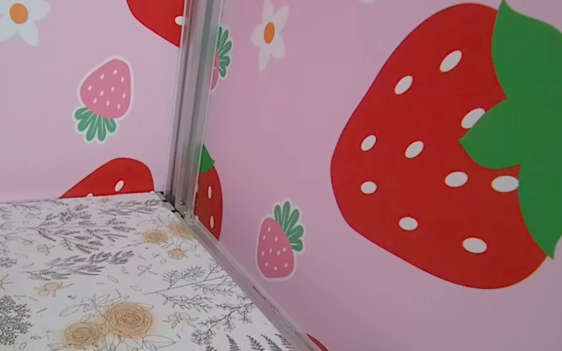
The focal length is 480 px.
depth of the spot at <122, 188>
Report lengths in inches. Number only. 24.4
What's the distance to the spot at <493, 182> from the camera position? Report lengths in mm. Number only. 332
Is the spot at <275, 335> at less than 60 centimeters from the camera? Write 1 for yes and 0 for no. 1
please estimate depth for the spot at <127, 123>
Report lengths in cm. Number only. 59.5
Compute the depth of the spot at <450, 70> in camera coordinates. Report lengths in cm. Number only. 35.4
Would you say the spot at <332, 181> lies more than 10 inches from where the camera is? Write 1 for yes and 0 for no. 1
